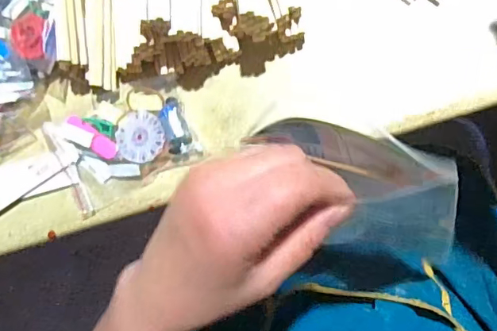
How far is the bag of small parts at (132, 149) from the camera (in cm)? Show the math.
Endpoints: (56, 160), (180, 98)
Real size ≈ 10.9 cm
Apparent size = √((180 − 56)² + (160 − 98)²) = 139 px
Focal length ≈ 460 px
Distance from the camera = focal length × real size ÷ apparent size = 460 × 10.9 ÷ 139 = 36.1 cm
